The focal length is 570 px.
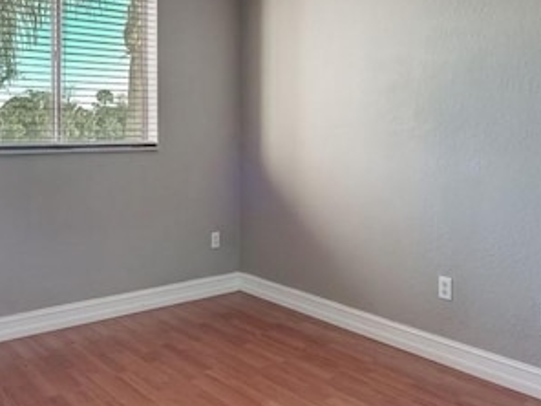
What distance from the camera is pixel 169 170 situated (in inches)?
152

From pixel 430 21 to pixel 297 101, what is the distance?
1047 mm

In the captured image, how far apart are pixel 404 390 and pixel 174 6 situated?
2.67 m

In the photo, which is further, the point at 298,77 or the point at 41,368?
the point at 298,77

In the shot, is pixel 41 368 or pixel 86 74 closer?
pixel 41 368

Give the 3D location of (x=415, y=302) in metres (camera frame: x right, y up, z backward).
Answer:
(0.75, -0.51, -3.29)

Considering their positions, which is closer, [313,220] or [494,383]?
[494,383]

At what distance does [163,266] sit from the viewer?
12.8 ft

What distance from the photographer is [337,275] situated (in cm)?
368

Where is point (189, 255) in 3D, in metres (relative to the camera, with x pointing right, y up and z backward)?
(-0.59, -0.36, -4.05)

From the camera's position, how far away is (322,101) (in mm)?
3646

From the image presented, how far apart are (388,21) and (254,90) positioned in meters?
1.19

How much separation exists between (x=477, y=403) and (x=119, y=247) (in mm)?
2133

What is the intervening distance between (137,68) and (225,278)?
65.5 inches

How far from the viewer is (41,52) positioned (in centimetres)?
316

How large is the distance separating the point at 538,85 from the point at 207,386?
203cm

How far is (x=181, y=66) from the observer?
384 centimetres

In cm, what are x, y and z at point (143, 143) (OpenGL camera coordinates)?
(-86, 40, -374)

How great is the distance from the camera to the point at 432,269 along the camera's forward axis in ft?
10.5

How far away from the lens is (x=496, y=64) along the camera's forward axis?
9.28 ft

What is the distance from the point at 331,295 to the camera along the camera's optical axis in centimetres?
373
